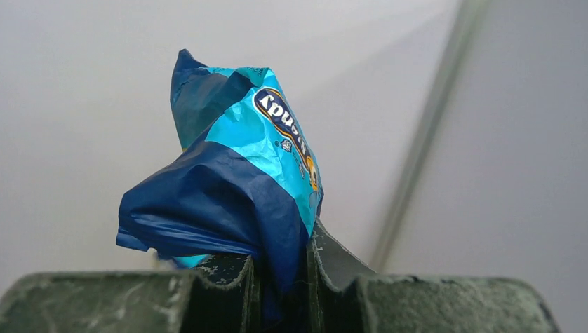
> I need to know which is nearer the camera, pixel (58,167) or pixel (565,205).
pixel (565,205)
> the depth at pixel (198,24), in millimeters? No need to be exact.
533 mm
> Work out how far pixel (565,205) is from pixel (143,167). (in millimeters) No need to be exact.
704 mm
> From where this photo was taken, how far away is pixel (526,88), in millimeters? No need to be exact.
484 mm
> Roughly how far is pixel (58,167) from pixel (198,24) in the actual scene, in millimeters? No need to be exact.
396 mm
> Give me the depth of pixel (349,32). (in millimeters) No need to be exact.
580 mm
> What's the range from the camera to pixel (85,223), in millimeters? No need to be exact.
644 mm
